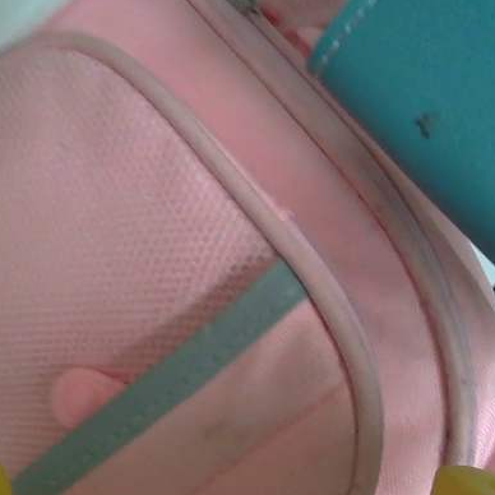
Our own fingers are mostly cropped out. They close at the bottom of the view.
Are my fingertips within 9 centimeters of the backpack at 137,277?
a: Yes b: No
a
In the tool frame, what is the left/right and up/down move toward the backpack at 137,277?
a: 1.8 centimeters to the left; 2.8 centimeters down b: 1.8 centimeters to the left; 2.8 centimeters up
b
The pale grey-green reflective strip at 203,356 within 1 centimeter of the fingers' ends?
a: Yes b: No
b
